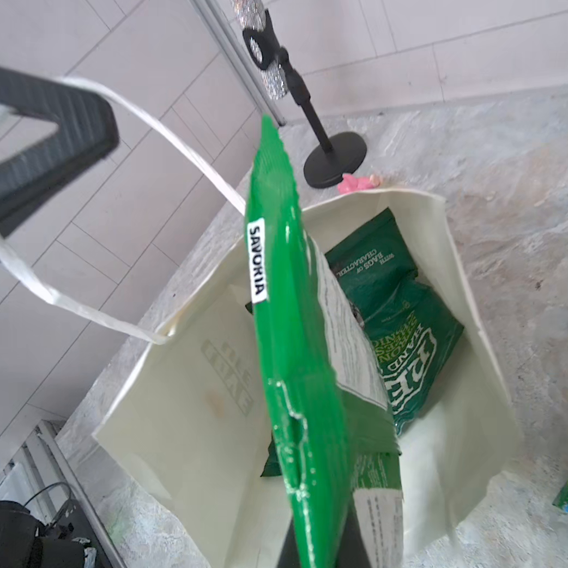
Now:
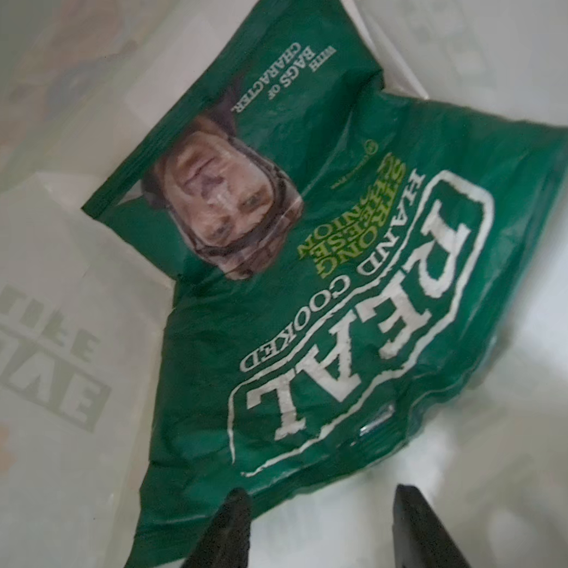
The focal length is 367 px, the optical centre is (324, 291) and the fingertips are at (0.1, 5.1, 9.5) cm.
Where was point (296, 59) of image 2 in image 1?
[373, 256]
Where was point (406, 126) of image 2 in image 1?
[422, 297]
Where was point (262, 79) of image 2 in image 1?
[355, 262]
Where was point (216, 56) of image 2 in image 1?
[334, 246]
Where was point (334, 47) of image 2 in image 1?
[394, 254]
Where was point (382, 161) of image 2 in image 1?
[409, 314]
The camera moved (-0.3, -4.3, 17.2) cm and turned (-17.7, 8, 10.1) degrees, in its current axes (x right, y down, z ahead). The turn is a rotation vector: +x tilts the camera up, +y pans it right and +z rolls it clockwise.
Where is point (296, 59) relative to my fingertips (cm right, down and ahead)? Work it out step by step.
In image 1: (373, 256)
Lens distortion: small, but non-square pixels can throw off triangulation
Depth by eye ≈ 18.2 cm
Right of the camera ≈ -1.4 cm
Down from the camera ≈ -10.8 cm
From the fingertips = (right, down, depth) - fingertips = (-1.4, -10.8, 18.2) - (0.1, 5.1, 9.5) = (-1.5, -15.9, 8.7) cm
Would closing now pinch that exact spot? no
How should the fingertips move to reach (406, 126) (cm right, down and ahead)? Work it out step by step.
In image 1: (422, 297)
Lens distortion: small
With the camera's turn undone = (422, 297) rotated by (17.7, -8, -10.1) degrees = (361, 169)
Shift in x = 361 - 406 = -45 px
Pixels from centre = 361 - 324 = 37 px
Depth = (focal length · move right - pixels from centre · move ahead) / shift = (367 · (-0.3) - 37 · 17.2) / (-45) = (-110.1 - 636.4) / (-45) = -746.5 / (-45) = 16.6 cm
Right of the camera ≈ 3.7 cm
Down from the camera ≈ -7.0 cm
From the fingertips = (right, down, depth) - fingertips = (3.7, -7.0, 16.6) - (0.1, 5.1, 9.5) = (3.6, -12.1, 7.1) cm
Would closing now pinch that exact spot? no
